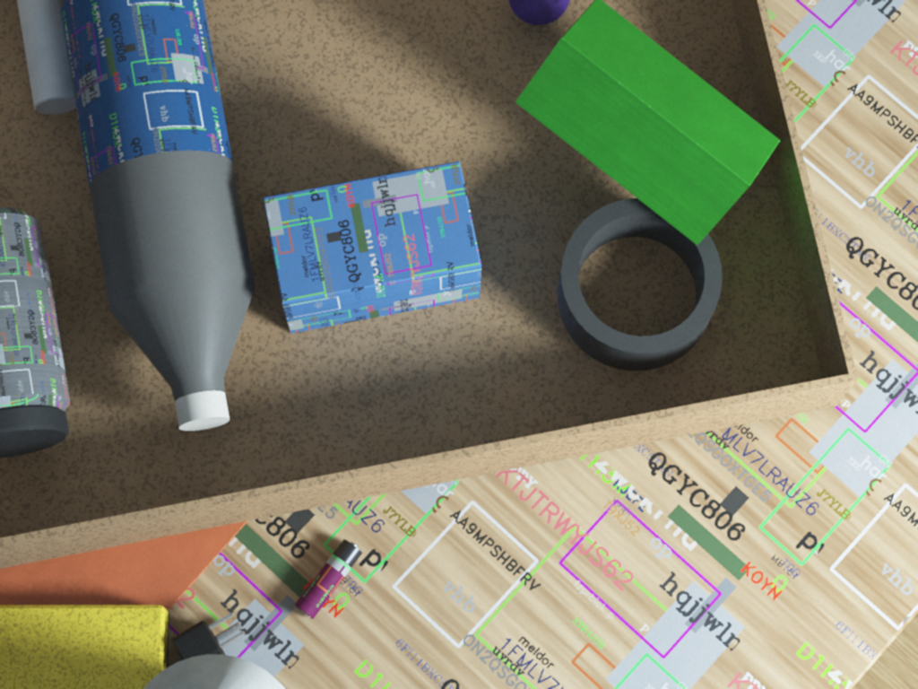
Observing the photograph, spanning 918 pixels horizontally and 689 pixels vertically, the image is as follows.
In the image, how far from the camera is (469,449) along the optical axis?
1.235 meters

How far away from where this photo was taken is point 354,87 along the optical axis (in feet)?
4.470

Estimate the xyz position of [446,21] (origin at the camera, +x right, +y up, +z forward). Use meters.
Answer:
(-0.008, 0.207, 1.373)

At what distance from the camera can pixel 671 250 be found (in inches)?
52.69

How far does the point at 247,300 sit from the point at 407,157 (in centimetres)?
15.0

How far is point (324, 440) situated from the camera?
1.309 m

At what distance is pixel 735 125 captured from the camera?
4.146 feet

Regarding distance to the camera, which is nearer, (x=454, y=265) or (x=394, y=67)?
(x=454, y=265)

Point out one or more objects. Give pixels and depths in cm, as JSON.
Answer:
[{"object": "block", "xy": [647, 121], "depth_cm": 124.4}, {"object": "battery", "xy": [328, 579], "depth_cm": 128.0}]

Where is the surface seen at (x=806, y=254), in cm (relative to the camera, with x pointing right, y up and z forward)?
(21.1, 5.5, 129.9)

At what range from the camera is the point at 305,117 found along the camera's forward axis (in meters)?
1.358

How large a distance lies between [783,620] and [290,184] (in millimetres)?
408

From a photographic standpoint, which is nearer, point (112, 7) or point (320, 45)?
point (112, 7)

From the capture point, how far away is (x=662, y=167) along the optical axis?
1.258 meters

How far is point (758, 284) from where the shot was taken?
1333 mm

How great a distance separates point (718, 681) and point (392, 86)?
424mm

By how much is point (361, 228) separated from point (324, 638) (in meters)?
0.248
